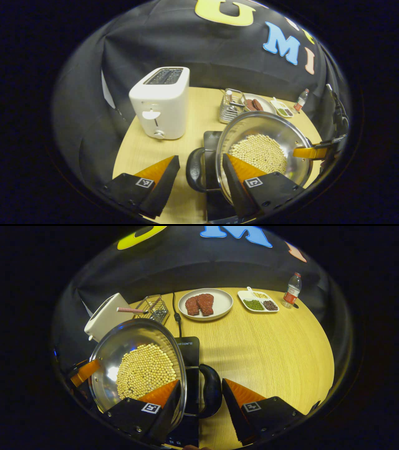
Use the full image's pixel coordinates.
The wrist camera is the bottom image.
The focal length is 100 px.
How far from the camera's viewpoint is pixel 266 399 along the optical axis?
0.062m

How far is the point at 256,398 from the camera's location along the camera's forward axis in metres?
0.077

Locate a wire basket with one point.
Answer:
(154, 308)

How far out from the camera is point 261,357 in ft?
0.723

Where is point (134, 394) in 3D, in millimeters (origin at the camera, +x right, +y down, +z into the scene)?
(-136, 126, 143)

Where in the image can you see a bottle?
[291, 289]

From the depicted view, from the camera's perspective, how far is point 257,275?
0.327m

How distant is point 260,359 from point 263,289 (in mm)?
463

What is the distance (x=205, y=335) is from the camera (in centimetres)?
28.6

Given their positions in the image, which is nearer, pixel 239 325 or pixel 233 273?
pixel 239 325

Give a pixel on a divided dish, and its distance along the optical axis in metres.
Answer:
[246, 292], 0.367 metres

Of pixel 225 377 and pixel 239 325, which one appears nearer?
pixel 225 377

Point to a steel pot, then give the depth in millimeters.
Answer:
(124, 338), 195 millimeters

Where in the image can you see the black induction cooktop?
(187, 351)

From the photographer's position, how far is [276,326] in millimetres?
264

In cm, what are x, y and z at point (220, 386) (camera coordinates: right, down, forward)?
(3.0, 7.5, 12.6)

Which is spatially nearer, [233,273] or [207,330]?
[207,330]

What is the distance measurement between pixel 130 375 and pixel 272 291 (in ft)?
2.352

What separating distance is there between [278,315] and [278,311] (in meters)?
0.035

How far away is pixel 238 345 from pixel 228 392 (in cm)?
17.2

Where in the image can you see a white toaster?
(104,316)

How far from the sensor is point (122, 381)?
6.36 inches

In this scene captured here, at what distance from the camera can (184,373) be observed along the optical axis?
113mm
